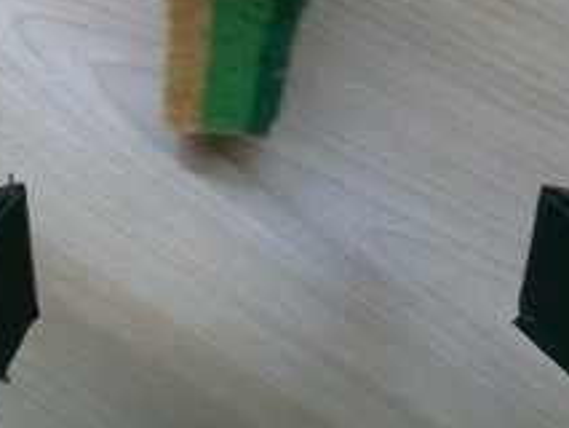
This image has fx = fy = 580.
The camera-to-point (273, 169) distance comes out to 158mm.
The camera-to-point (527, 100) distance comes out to 167mm.
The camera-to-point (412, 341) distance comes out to 154mm.
